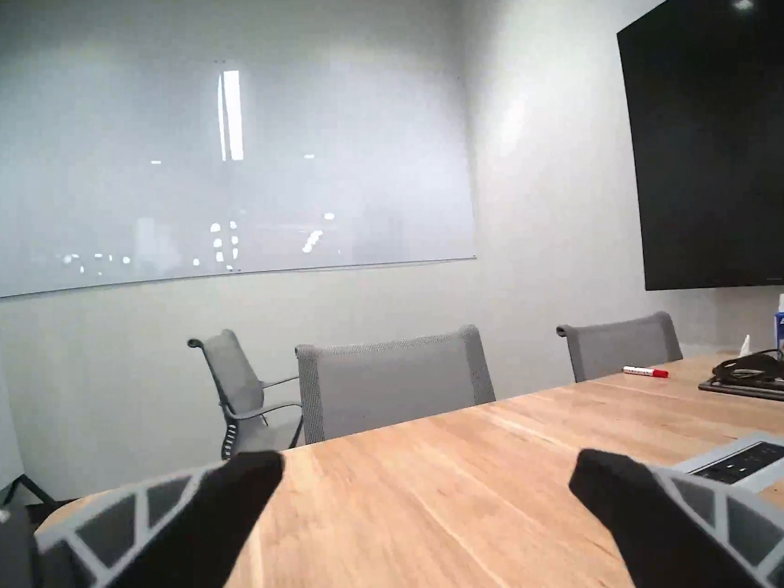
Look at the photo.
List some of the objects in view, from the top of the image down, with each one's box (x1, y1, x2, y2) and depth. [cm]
1. gray mesh chair: [556, 311, 682, 382]; 125.5 cm
2. gray mesh chair: [296, 325, 495, 443]; 99.2 cm
3. gray mesh chair: [187, 330, 302, 460]; 158.8 cm

